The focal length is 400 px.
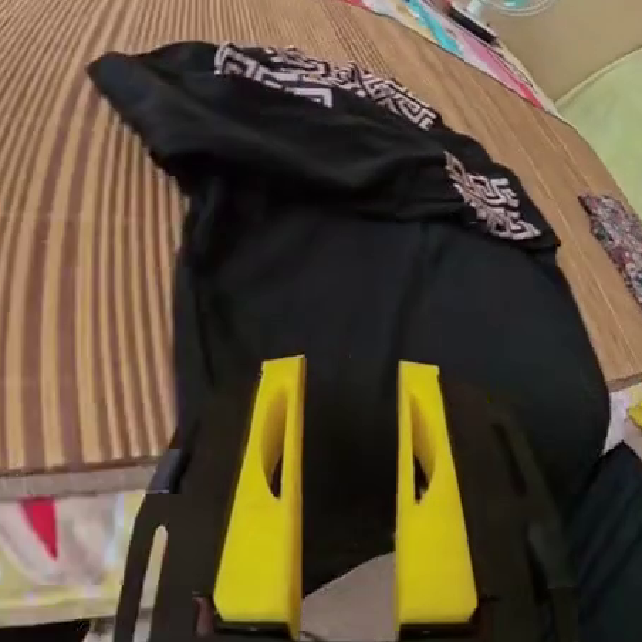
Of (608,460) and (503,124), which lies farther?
(503,124)

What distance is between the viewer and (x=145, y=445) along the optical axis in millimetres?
189

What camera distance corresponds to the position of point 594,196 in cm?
81.7

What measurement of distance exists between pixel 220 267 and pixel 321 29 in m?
0.58

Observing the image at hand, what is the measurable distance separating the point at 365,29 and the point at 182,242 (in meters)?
0.72

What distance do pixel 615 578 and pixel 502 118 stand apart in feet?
2.99

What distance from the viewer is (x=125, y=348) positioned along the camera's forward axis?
21.1 centimetres

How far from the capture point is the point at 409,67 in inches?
26.93

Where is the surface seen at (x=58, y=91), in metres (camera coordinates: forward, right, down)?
(0.280, -0.230, -0.205)

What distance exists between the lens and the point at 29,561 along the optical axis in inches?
5.73

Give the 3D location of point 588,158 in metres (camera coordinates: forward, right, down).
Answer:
(1.081, 0.858, -0.563)

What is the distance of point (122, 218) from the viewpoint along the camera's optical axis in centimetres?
25.2

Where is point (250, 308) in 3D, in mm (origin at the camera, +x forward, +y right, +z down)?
(258, -45, -8)

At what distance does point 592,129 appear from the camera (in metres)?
1.78

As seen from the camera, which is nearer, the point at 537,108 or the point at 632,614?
the point at 632,614

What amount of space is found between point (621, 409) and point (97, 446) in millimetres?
619

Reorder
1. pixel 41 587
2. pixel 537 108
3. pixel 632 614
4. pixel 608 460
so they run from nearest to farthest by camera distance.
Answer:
pixel 41 587 → pixel 632 614 → pixel 608 460 → pixel 537 108

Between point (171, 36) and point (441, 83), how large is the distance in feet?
1.80

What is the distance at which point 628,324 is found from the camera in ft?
2.00

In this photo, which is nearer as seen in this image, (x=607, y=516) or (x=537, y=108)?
(x=607, y=516)

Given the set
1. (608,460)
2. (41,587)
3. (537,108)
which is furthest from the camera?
(537,108)

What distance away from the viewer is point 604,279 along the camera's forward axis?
645 millimetres

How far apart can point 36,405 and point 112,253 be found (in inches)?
4.15
